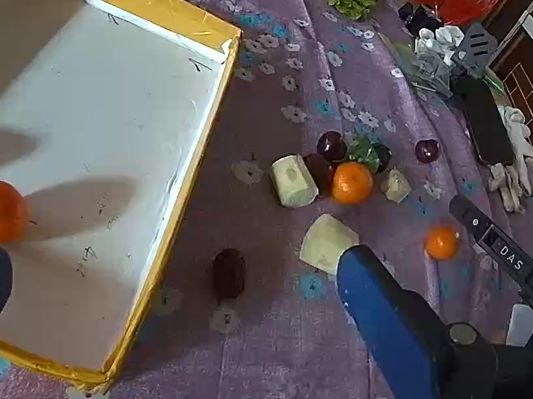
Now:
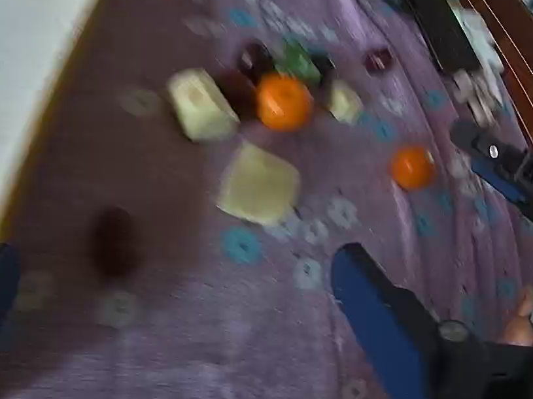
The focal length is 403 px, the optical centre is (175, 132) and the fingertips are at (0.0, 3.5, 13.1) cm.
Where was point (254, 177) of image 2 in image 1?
[325, 237]
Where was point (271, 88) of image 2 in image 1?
[343, 171]
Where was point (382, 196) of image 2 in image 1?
[416, 262]
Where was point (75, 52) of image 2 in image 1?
[210, 131]
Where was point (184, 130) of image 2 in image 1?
[279, 197]
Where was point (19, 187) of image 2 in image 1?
[175, 228]
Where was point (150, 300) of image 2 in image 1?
[247, 317]
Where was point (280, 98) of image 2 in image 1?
[349, 179]
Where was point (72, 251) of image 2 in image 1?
[197, 276]
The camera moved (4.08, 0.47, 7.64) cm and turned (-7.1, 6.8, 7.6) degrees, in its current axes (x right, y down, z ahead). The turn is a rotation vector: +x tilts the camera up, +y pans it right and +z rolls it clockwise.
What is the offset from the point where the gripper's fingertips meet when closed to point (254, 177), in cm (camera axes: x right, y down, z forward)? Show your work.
Match in image 1: (325, 237)
Lens distortion: too large to triangulate
Depth by eye: about 23.1 cm
Right of the camera = (x - centre x) * depth / focal length = (254 - 175) * 23.1 / 403 = 4.5 cm
Down from the camera = (y - centre y) * depth / focal length = (177 - 132) * 23.1 / 403 = 2.6 cm
From the fingertips = (right, down, depth) - fingertips = (4.5, 2.6, 23.1) - (0.0, 3.5, 13.1) = (4.5, -0.9, 10.0) cm
Would closing now pinch that exact spot? no
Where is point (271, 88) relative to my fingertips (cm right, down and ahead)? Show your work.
Match in image 1: (343, 171)
Lens distortion: too large to triangulate
Depth by eye: about 24.6 cm
Right of the camera = (x - centre x) * depth / focal length = (271 - 175) * 24.6 / 403 = 5.9 cm
Down from the camera = (y - centre y) * depth / focal length = (88 - 132) * 24.6 / 403 = -2.7 cm
From the fingertips = (right, down, depth) - fingertips = (5.9, -2.7, 24.6) - (0.0, 3.5, 13.1) = (5.9, -6.2, 11.5) cm
Would closing now pinch that exact spot? no
